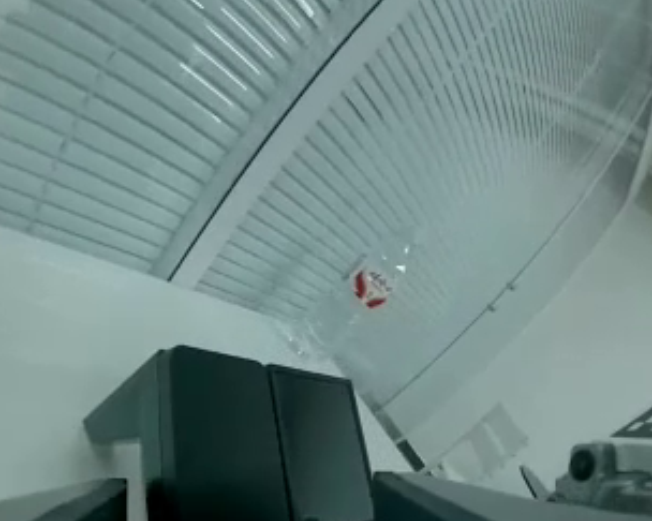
Input: how far away is the spot at (331, 337) from the camera in this shot
Output: 18.4 inches
Input: Which one is farther, camera-wise: the spot at (322, 99) or the spot at (254, 251)?
Output: The spot at (254, 251)
Input: camera to the spot at (307, 352) longer than camera to the spot at (144, 84)?
Output: Yes
